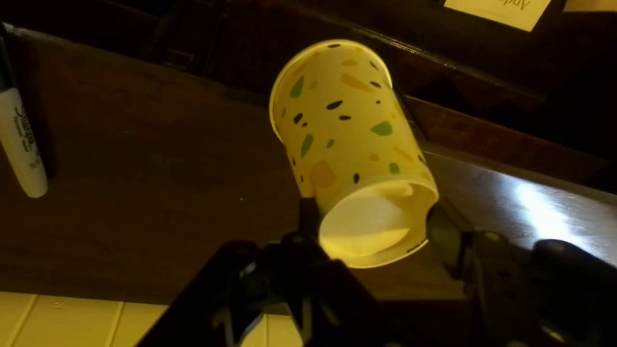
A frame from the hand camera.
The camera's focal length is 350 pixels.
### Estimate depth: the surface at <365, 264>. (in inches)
7.1in

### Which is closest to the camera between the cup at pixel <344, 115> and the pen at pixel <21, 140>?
the cup

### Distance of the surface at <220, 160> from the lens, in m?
0.265m

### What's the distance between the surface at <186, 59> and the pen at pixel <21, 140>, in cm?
11.9cm

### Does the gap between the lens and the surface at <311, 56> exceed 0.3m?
no

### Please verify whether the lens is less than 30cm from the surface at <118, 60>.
yes

